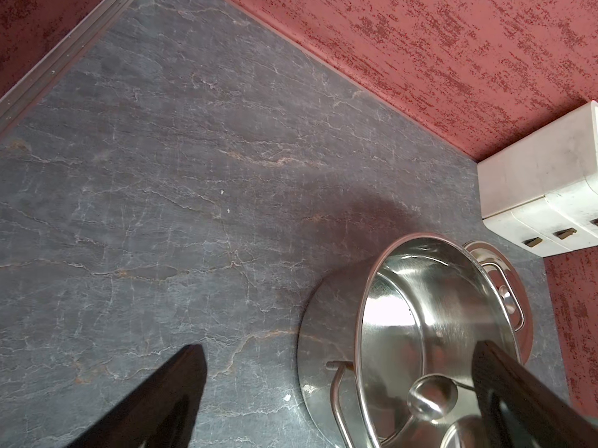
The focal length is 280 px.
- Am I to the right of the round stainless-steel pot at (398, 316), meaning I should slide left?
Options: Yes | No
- No
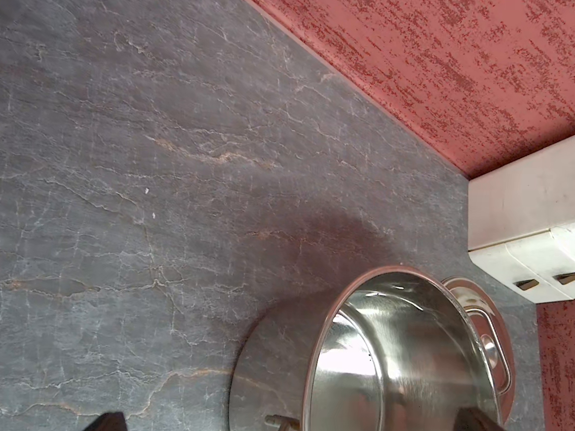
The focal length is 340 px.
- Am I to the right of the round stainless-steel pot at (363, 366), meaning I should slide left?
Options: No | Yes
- No
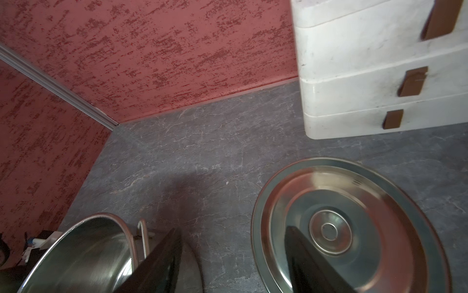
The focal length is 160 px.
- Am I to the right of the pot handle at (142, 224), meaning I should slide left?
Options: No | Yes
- Yes
